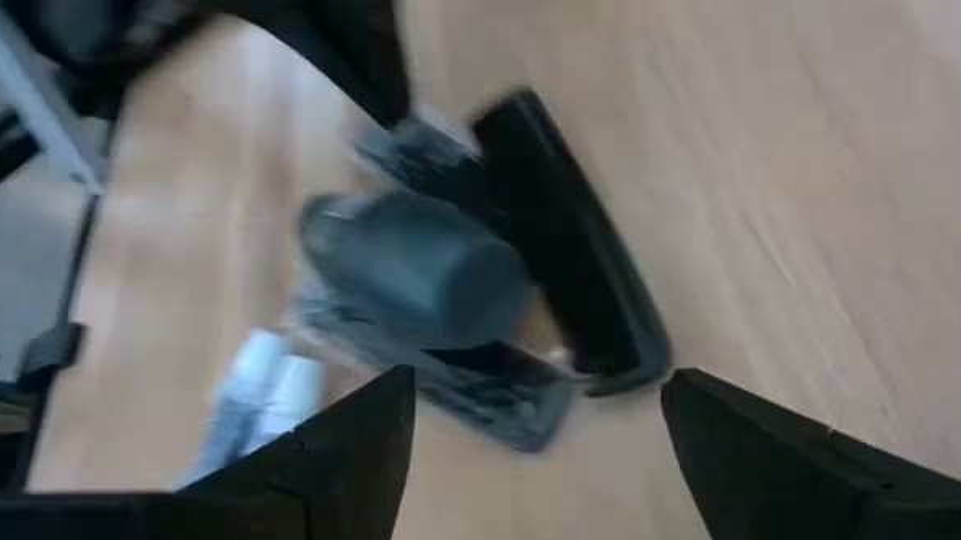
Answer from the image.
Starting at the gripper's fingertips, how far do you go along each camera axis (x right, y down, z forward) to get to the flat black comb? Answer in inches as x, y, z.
(0.6, -1.4, 2.3)
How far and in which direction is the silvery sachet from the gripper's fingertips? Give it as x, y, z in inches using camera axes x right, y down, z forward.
(-0.9, 0.3, 2.5)
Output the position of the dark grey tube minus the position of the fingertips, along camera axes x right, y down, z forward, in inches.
(-1.0, -0.9, 1.5)
